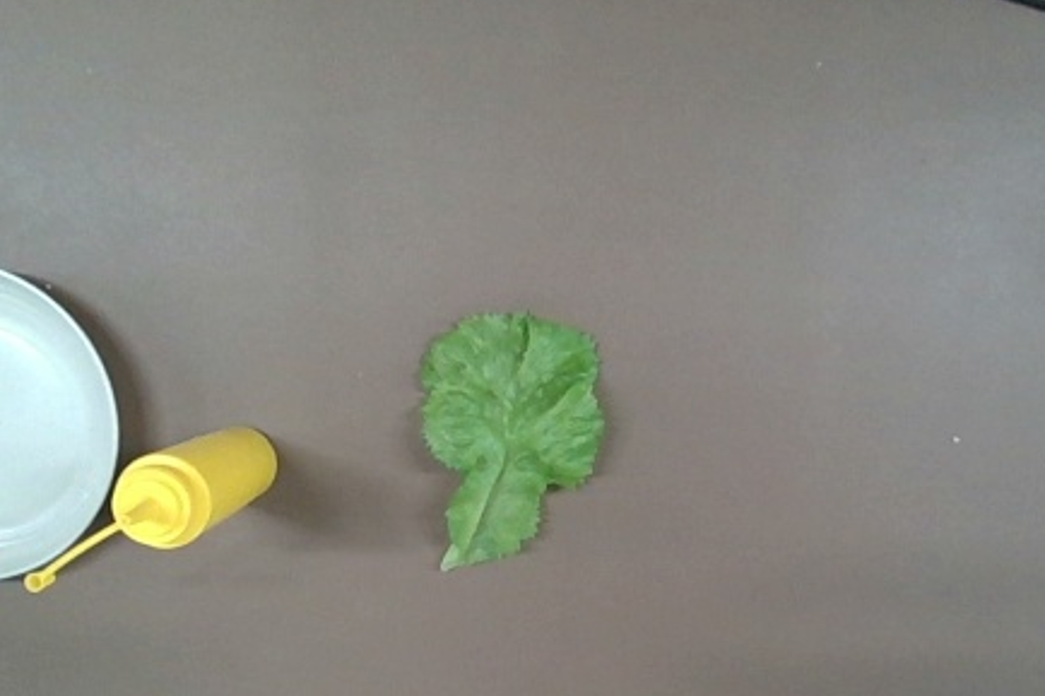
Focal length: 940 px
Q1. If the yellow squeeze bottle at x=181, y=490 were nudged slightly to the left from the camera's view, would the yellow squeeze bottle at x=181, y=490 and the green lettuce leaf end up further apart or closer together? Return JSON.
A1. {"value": "further apart"}

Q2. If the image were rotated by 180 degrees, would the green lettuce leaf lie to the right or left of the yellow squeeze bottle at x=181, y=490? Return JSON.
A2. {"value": "left"}

